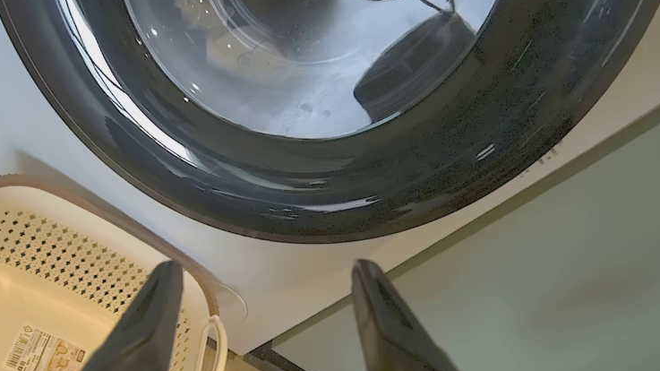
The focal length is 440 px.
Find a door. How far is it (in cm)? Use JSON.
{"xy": [323, 195], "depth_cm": 41.6}
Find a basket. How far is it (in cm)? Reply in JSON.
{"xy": [55, 244], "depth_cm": 53.2}
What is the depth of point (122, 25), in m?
0.39
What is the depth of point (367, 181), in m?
0.40
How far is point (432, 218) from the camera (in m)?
0.40
